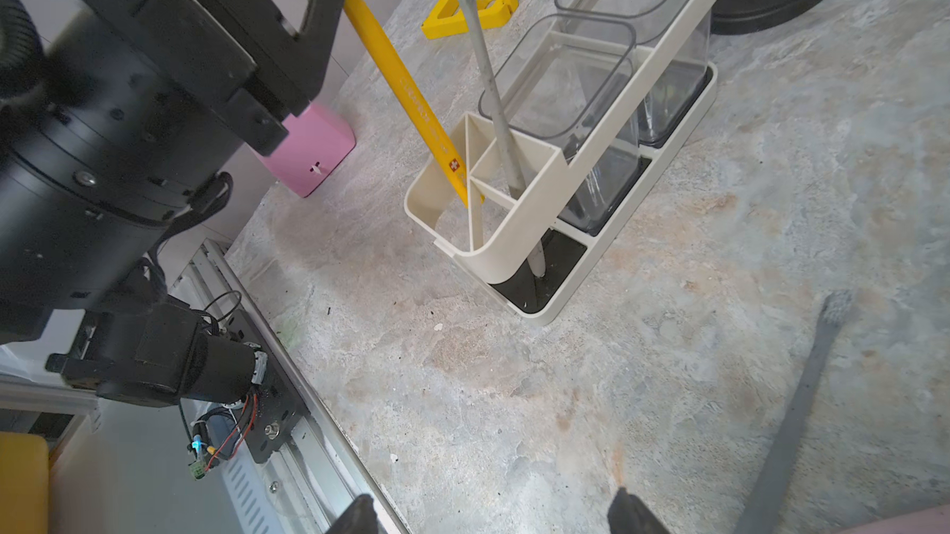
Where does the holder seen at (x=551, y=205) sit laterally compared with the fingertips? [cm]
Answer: 3.1 cm to the right
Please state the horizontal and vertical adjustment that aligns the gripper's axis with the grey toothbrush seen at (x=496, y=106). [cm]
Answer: 0.1 cm to the left / 9.2 cm up
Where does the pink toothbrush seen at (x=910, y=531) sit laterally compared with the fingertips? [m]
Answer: 0.196 m to the right
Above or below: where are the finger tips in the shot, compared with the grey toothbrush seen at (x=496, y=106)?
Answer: below
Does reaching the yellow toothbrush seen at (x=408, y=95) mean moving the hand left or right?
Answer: left
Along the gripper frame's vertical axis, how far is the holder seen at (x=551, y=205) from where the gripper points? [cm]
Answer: 4.5 cm up
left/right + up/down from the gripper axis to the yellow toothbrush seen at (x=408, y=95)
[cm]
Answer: 4.9 cm to the left / 9.6 cm up
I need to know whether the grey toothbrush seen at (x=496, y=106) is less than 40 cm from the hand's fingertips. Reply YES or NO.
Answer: YES
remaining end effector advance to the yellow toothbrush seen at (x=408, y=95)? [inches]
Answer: 6.3 in
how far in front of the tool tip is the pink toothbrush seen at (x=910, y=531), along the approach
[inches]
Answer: 1.8 in
